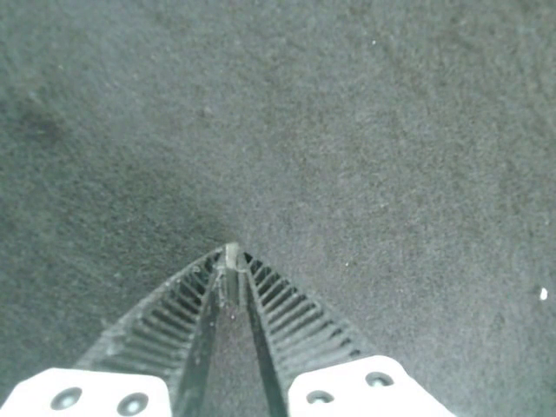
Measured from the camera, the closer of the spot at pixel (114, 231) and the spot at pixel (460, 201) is the spot at pixel (114, 231).
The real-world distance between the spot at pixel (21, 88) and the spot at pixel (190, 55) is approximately 0.060 m.
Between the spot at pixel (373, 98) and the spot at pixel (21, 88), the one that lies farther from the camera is the spot at pixel (373, 98).
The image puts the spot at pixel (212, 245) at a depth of 0.151 m.
